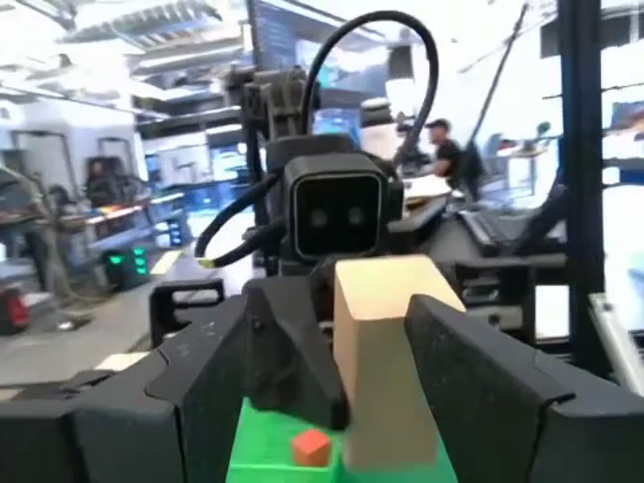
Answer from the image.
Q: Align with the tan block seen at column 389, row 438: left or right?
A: right
